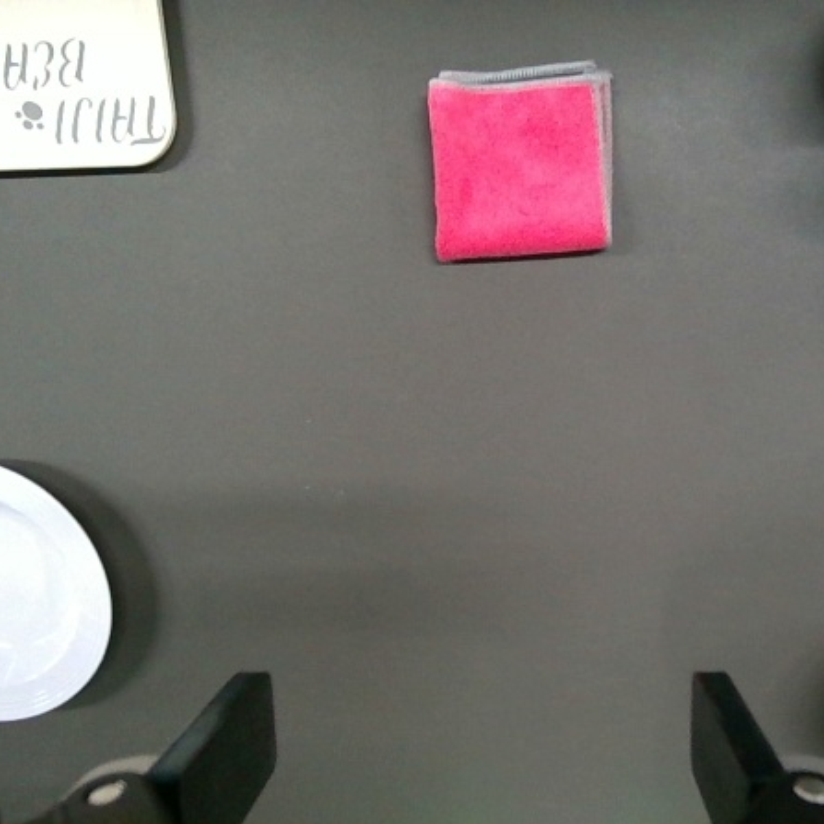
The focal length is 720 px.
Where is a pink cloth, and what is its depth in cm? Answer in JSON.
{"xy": [520, 137], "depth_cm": 47.7}
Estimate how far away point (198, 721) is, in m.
0.128
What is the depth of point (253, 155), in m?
0.503
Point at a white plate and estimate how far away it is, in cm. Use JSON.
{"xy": [17, 609], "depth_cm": 57.7}
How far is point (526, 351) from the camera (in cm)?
52.5
